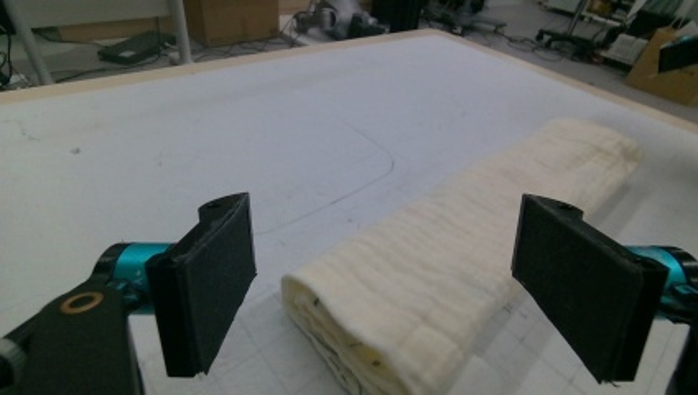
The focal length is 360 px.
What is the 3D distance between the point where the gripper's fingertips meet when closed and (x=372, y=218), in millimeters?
107

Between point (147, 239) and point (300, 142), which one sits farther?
point (300, 142)

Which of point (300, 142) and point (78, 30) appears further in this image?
point (78, 30)

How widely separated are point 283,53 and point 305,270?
0.358m

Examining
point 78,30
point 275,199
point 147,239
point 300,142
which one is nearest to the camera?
point 147,239

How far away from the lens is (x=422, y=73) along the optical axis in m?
0.432

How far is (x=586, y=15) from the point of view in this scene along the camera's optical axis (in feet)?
11.266

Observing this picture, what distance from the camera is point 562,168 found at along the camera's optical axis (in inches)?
9.46

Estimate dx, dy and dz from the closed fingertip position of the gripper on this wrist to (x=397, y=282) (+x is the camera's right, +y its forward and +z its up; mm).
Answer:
(10, 38, -30)

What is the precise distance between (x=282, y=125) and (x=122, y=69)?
192.5 centimetres

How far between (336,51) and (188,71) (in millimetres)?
188

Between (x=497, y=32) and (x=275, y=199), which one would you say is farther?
(x=497, y=32)

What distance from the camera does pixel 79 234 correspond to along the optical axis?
0.607 feet

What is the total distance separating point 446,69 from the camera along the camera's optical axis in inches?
17.93

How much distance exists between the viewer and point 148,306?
0.071 metres

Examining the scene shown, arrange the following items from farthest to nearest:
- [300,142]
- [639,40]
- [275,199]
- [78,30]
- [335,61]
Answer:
[639,40]
[78,30]
[335,61]
[300,142]
[275,199]

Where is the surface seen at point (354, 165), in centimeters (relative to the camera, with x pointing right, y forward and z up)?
(0.5, 26.2, 2.3)

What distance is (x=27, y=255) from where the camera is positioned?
0.172m

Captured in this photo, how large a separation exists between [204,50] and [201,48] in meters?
0.044

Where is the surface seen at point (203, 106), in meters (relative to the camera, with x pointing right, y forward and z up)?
(-0.124, 0.306, 0.078)

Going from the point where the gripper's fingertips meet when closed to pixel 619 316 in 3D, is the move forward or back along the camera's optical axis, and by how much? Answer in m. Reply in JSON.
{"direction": "back", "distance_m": 0.049}

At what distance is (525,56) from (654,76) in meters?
0.816

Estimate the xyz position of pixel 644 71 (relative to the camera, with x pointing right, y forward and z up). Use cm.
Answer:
(202.2, 240.9, 85.0)

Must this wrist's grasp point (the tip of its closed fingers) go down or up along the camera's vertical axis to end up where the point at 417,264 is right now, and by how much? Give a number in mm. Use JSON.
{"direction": "down", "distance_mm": 24}

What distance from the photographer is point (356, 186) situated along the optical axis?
24.2cm

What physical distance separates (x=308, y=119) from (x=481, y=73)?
0.277 meters

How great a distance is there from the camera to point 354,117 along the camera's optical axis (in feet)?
1.051
